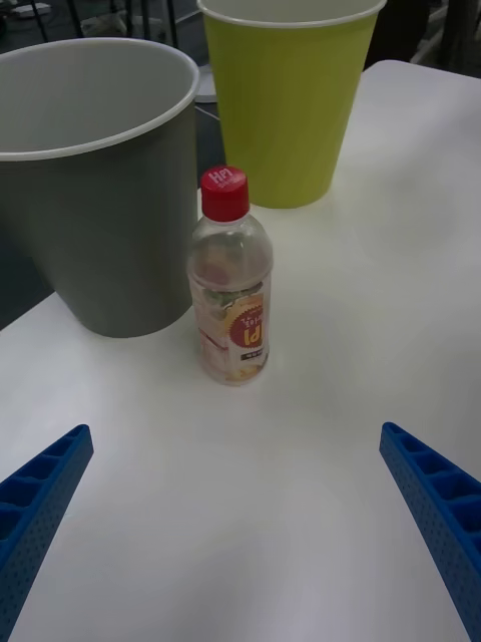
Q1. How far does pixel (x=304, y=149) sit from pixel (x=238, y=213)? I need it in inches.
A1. 11.5 in

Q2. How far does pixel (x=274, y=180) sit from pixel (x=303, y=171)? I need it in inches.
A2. 1.6 in

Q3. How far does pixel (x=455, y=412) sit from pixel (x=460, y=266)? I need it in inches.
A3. 8.1 in

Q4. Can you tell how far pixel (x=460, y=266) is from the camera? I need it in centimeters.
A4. 48.0 cm

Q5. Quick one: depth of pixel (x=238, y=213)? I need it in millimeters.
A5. 254 mm

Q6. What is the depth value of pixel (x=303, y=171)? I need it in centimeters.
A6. 52.0 cm

